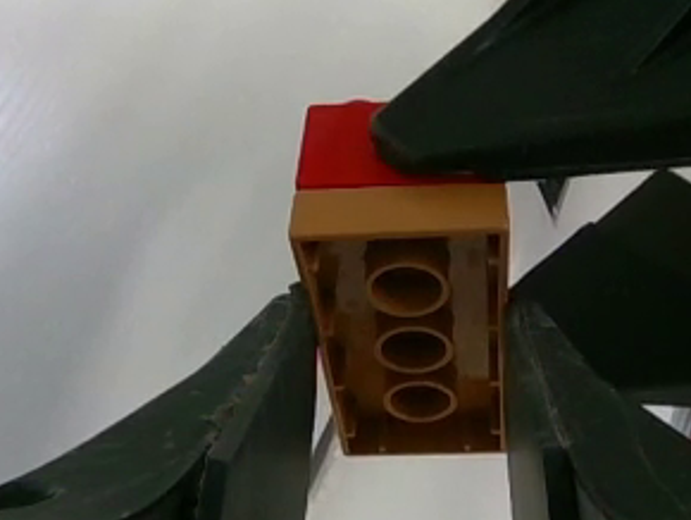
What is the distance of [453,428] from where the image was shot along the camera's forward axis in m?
0.171

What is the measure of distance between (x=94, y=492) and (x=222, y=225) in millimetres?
303

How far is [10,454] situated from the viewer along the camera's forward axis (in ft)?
1.022

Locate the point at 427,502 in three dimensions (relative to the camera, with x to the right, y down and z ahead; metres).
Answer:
(0.046, 0.133, 0.523)

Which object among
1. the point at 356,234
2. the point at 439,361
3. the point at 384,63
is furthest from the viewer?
the point at 384,63

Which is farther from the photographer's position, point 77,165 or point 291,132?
point 291,132

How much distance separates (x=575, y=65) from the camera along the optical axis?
0.136 meters

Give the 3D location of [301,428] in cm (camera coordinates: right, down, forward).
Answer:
(-0.6, 2.4, 13.6)

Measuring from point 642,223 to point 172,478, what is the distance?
0.151m

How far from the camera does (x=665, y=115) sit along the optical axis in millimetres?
125

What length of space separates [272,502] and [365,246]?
42 mm

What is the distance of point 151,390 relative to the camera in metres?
0.357

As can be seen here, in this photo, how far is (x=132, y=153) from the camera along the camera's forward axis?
0.337m

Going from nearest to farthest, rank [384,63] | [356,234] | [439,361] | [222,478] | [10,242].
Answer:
[222,478], [356,234], [439,361], [10,242], [384,63]

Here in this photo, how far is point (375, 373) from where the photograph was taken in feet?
0.534

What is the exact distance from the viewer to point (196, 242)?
36.8 cm

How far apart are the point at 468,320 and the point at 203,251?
233 mm

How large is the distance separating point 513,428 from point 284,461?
0.107 ft

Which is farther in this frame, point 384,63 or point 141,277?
point 384,63

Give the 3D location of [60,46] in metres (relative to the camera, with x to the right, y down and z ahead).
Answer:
(-0.091, -0.069, 0.309)

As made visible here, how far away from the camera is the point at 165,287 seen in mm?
357

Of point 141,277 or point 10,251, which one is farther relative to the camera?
point 141,277
